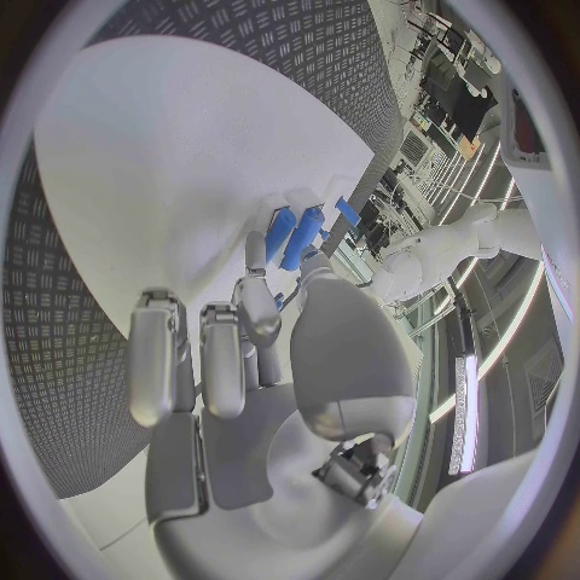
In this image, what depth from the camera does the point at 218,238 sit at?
0.10 meters

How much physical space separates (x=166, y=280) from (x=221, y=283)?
5.8cm

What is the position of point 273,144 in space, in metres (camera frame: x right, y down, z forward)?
(-0.006, -0.069, 0.083)

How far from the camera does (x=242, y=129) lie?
0.06 metres

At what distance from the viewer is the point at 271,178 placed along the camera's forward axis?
0.335 ft

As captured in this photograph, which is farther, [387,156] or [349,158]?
[387,156]

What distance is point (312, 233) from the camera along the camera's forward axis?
0.15 metres

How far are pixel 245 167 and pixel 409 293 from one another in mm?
388

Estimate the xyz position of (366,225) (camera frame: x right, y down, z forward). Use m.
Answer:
(0.937, -0.582, 1.662)

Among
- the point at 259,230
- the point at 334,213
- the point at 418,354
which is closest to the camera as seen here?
the point at 259,230

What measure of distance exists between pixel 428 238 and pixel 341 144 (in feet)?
1.03

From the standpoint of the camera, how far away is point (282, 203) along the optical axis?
0.381 ft

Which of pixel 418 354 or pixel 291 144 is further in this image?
pixel 418 354

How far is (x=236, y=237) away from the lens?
0.378 feet

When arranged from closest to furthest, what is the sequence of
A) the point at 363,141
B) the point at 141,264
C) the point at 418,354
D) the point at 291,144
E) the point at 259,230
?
the point at 141,264 → the point at 291,144 → the point at 259,230 → the point at 363,141 → the point at 418,354

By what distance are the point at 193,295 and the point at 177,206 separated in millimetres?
67

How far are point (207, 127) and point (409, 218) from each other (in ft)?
2.96

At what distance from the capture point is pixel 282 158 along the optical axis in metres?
0.10

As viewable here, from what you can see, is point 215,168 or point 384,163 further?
point 384,163

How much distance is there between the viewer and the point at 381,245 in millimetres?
1630

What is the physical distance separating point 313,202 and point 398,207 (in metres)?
0.74

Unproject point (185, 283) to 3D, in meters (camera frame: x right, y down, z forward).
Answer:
(-0.068, -0.003, 0.100)

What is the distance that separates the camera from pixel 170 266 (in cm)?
8.1
